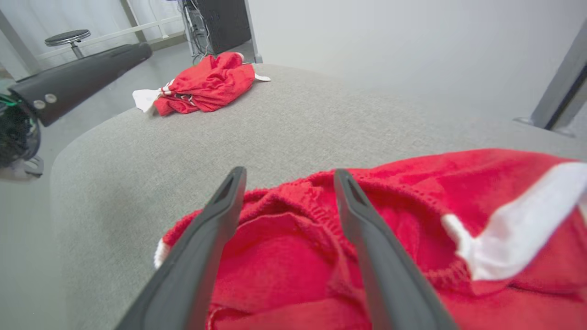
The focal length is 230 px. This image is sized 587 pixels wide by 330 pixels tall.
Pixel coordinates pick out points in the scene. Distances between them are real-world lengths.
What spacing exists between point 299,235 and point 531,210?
110 mm

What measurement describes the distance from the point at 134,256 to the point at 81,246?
7.7 centimetres

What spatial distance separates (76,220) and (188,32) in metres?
2.157

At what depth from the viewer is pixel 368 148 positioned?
236 mm

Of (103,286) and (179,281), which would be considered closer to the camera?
(179,281)

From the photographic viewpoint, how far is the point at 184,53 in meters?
2.186

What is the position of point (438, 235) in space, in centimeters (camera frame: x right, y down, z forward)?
(7.3, 3.7, 11.1)

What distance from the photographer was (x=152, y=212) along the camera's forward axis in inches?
8.58

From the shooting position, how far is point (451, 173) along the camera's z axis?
13.6 centimetres

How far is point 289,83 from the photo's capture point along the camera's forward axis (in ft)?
1.352

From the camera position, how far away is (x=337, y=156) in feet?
0.762

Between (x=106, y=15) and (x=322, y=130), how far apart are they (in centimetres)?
292.0

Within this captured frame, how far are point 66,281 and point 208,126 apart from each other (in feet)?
0.726

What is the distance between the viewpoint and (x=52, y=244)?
0.228 meters

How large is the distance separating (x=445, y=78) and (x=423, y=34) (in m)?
0.118

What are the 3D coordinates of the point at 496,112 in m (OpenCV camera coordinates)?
(0.458, -0.113, 0.487)

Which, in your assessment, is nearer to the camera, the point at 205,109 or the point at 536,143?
the point at 536,143

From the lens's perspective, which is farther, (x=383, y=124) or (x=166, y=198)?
(x=383, y=124)

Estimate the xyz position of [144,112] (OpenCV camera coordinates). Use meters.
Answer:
(-0.266, -0.089, 0.396)

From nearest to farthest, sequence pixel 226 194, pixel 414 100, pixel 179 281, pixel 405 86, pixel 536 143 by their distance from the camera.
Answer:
pixel 179 281 → pixel 226 194 → pixel 536 143 → pixel 414 100 → pixel 405 86

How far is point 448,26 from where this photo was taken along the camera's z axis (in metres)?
0.476

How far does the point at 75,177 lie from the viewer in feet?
0.979

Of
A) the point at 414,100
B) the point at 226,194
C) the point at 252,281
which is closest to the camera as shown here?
the point at 226,194
